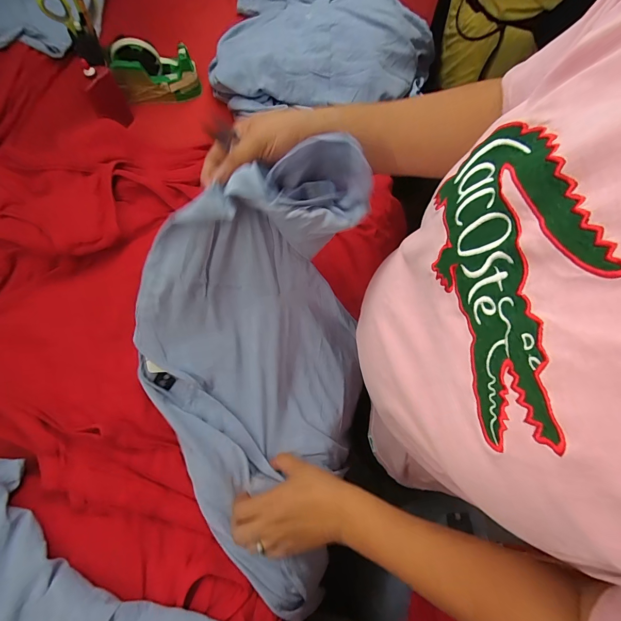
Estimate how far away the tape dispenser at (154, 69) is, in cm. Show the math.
Opposite edges: (109, 68), (196, 68)
Physical size ~ 16.2 cm
Size in the image = 196 - 109 = 87 px
Focal length ~ 330 px
Distance = focal length * physical size / size in the image = 330 * 16.2 / 87 = 61.4 cm
